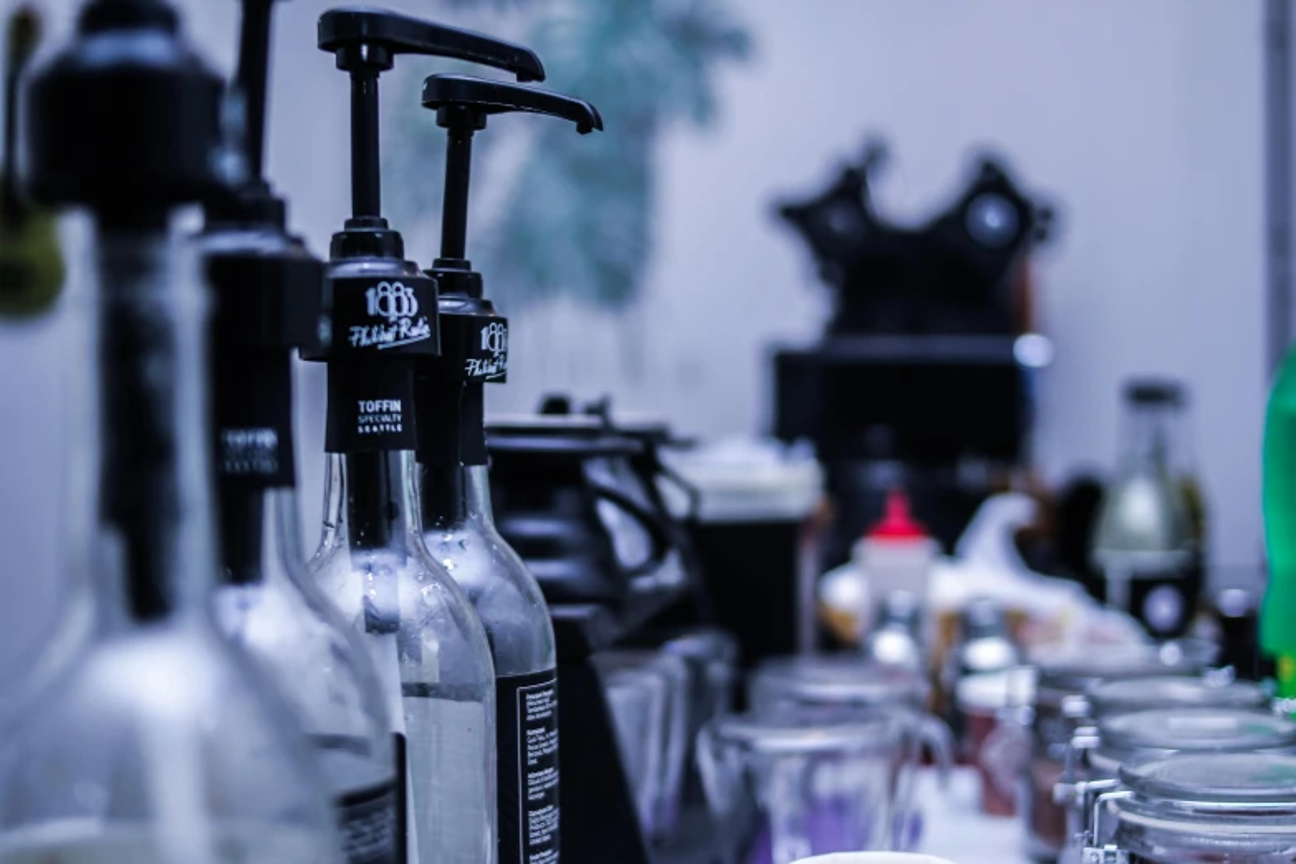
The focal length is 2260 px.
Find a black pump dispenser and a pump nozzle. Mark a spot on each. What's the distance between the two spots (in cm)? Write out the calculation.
Black pump dispenser: pixel (378, 265), depth ≈ 84.2 cm
Pump nozzle: pixel (416, 38), depth ≈ 87.1 cm
Difference in the image plane ≈ 9.0 cm
Depth difference = 87.1 - 84.2 = 2.9 cm
Straight-line distance = √(difference in the image plane² + depth difference²) = √(9.0² + 2.9²) = 9.5 cm
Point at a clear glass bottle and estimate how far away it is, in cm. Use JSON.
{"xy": [272, 543], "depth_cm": 77.5}
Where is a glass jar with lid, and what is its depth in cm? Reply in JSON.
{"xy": [1071, 715], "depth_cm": 126.9}
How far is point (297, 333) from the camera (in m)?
0.754
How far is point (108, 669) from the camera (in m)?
0.704
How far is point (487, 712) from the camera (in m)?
0.890
